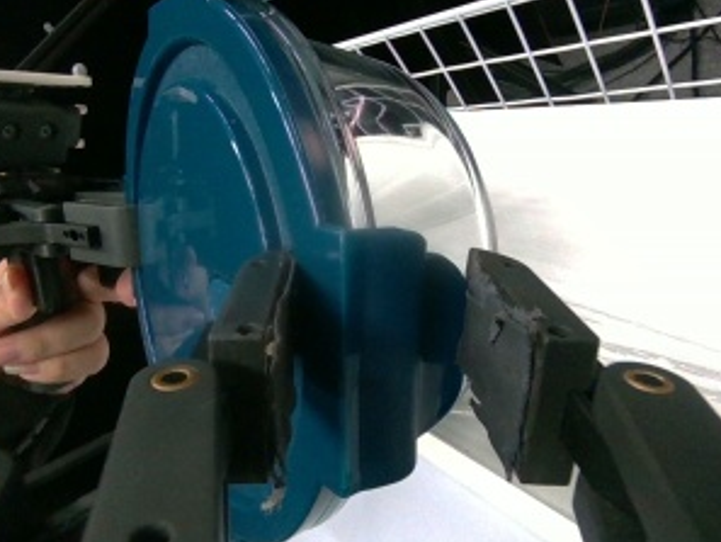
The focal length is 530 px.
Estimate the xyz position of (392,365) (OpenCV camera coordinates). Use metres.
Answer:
(0.006, 0.018, 0.099)

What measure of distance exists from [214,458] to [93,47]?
3.826 feet

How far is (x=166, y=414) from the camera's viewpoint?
0.06 meters

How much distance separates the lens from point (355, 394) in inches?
3.82

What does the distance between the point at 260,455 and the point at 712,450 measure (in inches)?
2.13

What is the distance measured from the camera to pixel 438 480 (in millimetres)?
385

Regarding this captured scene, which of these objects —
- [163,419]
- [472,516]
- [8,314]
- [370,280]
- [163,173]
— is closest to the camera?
[163,419]

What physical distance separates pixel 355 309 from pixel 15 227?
18.1 centimetres

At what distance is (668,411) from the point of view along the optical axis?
65mm

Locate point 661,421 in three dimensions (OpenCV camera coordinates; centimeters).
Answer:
(3.5, 1.7, 6.3)

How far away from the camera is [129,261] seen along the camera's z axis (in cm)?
19.9

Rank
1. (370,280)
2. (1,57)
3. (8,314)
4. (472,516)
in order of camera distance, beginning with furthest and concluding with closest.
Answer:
(1,57) → (472,516) → (8,314) → (370,280)

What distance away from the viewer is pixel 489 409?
0.09 meters

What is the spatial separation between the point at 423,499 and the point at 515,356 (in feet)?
1.10

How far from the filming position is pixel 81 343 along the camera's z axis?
0.875 ft

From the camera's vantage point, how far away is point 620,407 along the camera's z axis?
66 mm

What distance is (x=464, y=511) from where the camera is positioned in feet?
1.18

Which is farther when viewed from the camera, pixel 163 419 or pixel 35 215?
pixel 35 215

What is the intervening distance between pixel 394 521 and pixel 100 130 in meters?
0.99

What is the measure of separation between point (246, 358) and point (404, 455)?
0.05 meters

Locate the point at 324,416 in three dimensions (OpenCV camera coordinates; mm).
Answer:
(-7, 28, 100)

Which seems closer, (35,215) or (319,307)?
(319,307)
